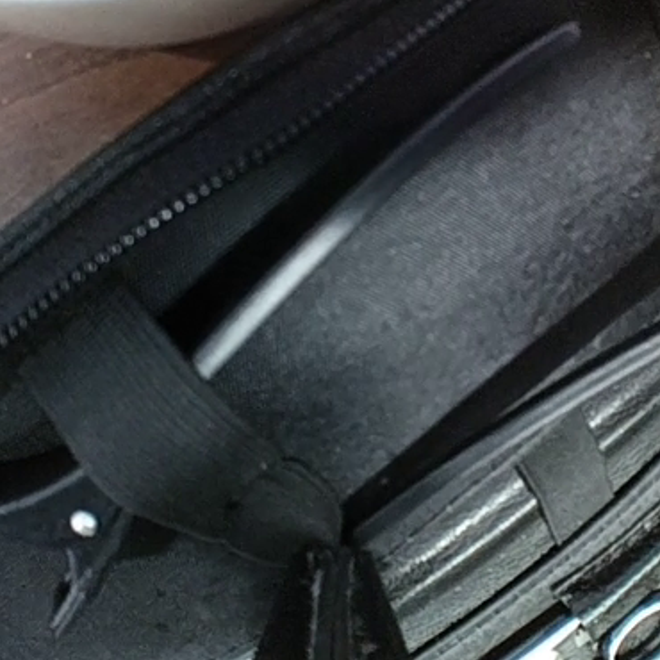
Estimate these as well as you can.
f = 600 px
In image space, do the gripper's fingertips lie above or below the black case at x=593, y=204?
below
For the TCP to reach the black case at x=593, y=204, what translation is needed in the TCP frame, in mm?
right by 51, then up by 53, then forward by 42
